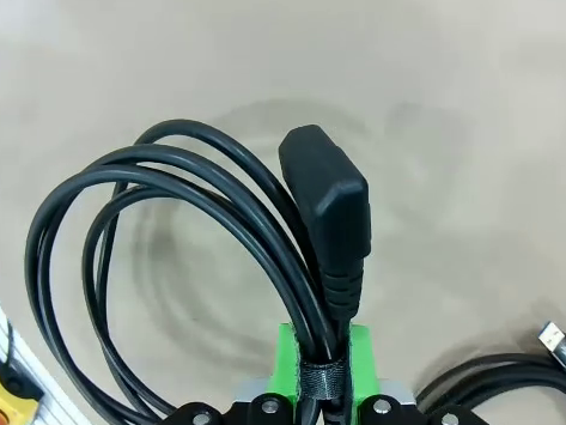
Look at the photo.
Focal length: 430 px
Which is farther from the spot the photo was taken from, the surface at (363,387) or the surface at (111,257)?
Answer: the surface at (111,257)
In terms of depth, which comes first from the camera: the surface at (165,236) or the surface at (13,419)?
Answer: the surface at (165,236)
Find a heavy moulded plug. Give the pixel, then the depth in mm.
Answer: (326,200), 101 millimetres
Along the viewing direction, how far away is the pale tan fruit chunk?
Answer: not found
